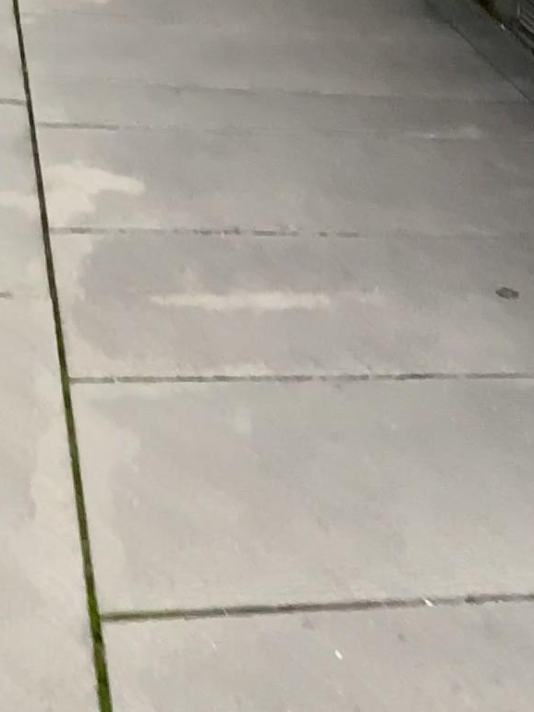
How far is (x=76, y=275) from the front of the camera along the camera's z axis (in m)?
3.35

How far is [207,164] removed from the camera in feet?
13.3

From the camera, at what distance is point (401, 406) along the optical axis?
2951mm

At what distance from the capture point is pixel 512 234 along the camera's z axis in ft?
12.6

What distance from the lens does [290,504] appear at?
262cm

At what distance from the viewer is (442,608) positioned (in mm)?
2405

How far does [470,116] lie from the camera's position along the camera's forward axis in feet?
15.6

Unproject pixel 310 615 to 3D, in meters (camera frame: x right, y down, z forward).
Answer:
(0.07, 0.41, 2.36)

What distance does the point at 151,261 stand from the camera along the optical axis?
3.45 m

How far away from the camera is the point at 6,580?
2355 millimetres
